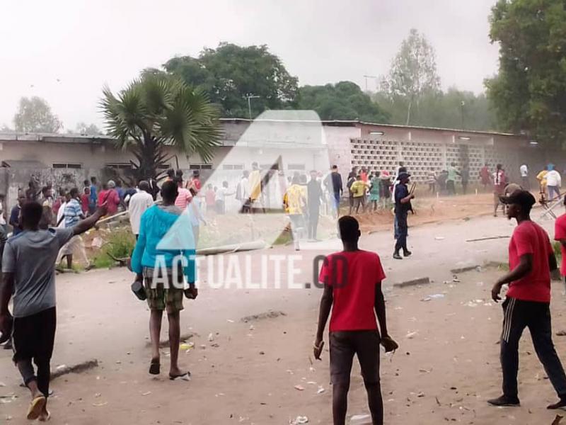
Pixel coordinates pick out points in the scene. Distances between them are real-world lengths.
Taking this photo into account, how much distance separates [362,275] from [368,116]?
32.4 m

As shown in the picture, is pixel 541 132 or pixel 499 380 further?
pixel 541 132

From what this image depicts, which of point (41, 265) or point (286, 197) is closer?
point (41, 265)

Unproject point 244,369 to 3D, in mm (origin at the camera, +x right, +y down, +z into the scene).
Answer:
(-335, 1363, 5441)

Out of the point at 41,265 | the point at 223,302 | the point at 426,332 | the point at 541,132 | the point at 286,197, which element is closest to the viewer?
the point at 41,265

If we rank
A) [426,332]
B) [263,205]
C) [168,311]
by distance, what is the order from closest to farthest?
[168,311] → [426,332] → [263,205]

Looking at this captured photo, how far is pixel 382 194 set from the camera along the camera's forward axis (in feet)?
65.5

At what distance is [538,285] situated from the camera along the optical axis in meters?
4.09

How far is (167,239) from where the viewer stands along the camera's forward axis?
502 centimetres

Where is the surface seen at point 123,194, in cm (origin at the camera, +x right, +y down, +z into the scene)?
(-394, -45, 1546)

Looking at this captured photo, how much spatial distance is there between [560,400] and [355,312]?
1646mm

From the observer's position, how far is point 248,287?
30.1 ft

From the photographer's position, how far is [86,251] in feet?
43.9

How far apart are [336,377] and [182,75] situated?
30670 mm

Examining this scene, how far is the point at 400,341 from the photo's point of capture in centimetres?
618

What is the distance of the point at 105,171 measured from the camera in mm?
19391

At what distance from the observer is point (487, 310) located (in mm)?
7180

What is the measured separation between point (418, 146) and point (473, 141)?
3.50 meters

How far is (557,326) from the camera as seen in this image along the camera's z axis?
20.7 feet

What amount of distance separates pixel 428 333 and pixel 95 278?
19.2 feet

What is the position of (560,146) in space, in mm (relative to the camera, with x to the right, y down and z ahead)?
(12890, -3038, 29031)

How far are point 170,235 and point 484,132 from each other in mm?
26043

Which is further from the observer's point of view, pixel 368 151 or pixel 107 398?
pixel 368 151
